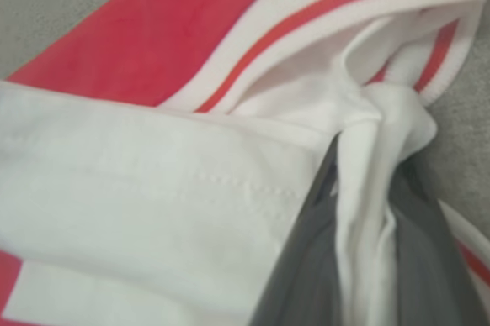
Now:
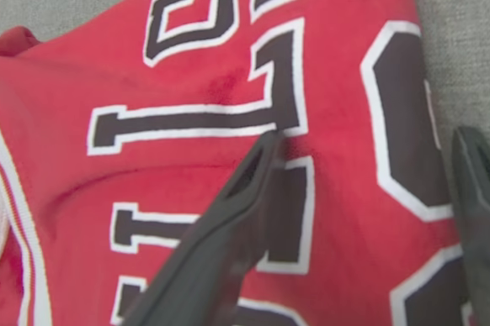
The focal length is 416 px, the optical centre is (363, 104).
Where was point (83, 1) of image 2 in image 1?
[14, 55]
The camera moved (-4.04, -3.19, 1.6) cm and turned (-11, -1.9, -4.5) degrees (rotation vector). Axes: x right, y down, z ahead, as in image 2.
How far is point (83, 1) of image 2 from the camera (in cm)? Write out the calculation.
Match in image 1: (14, 55)
Lens distortion: too large to triangulate
Depth ≈ 19.6 cm
